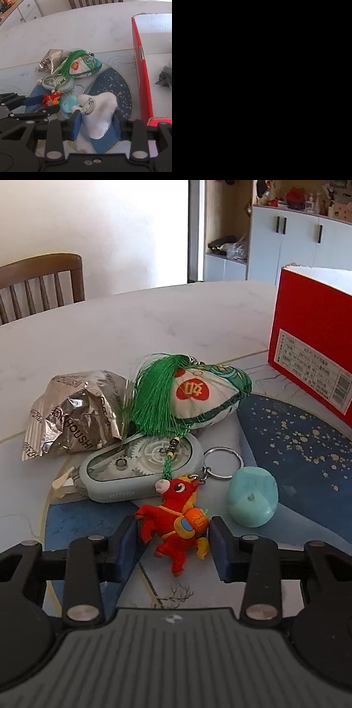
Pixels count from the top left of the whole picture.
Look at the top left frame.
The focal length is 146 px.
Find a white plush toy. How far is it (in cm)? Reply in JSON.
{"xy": [99, 114], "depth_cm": 13.5}
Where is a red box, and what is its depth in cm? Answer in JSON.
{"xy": [145, 82], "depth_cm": 17.2}
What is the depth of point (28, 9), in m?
1.01
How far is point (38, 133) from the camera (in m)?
0.08
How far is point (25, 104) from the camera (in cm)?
26.8
